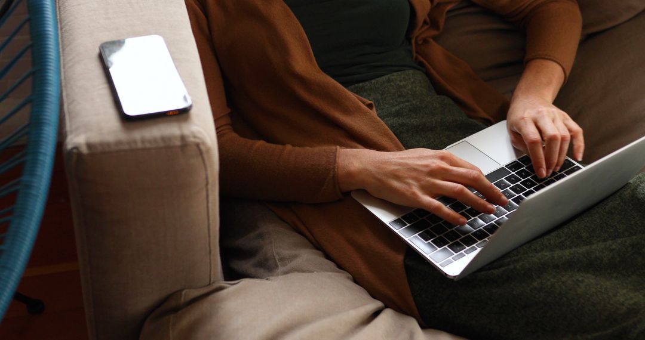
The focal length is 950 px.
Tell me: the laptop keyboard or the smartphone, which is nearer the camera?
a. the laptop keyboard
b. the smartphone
b. the smartphone
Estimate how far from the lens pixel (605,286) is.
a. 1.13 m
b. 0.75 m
a. 1.13 m
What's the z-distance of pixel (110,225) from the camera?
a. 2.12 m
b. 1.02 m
b. 1.02 m
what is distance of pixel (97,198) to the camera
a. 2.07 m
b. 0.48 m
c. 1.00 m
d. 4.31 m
c. 1.00 m
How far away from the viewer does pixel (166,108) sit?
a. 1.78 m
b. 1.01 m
b. 1.01 m
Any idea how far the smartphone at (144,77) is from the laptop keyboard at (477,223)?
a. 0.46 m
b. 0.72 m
a. 0.46 m
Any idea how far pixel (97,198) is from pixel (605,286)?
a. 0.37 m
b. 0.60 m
b. 0.60 m
